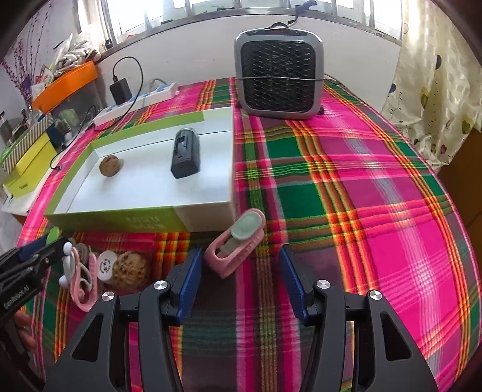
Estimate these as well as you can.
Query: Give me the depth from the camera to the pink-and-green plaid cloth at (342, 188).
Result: Roughly 15.5 cm from the viewpoint.
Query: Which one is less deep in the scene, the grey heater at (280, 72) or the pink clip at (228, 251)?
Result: It's the pink clip.
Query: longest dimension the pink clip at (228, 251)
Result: Probably 4.7 cm.
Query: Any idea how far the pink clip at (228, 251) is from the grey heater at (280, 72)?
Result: Looks like 20.9 cm.
